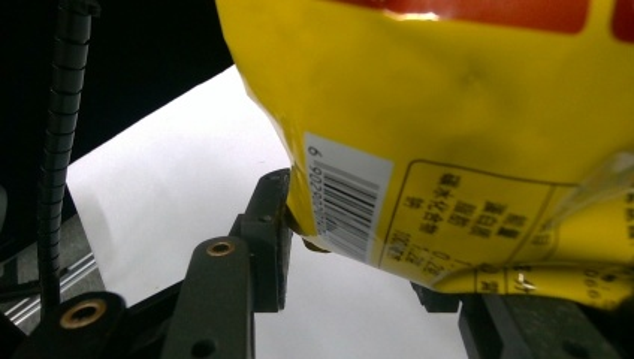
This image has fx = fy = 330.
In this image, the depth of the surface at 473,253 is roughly 0.060 m.
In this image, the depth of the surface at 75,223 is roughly 1.347 m.
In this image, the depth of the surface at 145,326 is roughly 0.067 m.
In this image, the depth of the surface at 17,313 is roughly 1.170 m.
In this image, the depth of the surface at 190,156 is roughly 0.335 m.
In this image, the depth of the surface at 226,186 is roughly 0.295 m.
